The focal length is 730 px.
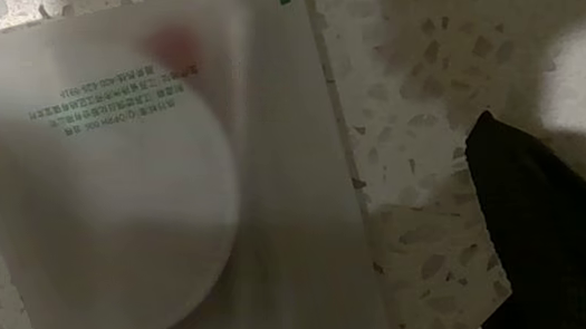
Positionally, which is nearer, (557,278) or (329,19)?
(557,278)

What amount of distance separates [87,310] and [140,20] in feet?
0.198

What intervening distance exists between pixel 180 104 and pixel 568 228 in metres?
0.067

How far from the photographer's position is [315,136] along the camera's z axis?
5.61 inches

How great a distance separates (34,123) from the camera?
13.4cm

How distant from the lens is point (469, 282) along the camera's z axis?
0.157m

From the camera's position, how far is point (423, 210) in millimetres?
151

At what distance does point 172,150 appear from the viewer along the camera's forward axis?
5.44 inches

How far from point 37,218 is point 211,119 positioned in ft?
0.133

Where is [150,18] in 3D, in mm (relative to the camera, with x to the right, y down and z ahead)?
(-26, -27, 131)

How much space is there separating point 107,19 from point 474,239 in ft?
0.276

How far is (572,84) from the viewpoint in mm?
145

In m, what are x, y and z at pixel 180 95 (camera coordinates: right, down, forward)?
(-0.021, -0.013, 0.135)

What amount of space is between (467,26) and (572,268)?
0.052 metres

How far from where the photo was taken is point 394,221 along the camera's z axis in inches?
5.95

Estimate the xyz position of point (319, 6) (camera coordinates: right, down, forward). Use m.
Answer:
(0.004, -0.029, 0.137)

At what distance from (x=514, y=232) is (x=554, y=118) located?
0.032 meters

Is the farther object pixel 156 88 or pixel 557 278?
pixel 156 88

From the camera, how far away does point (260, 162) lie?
0.141 m

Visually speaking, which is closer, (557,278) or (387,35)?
(557,278)

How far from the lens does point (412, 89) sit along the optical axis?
14.3 centimetres
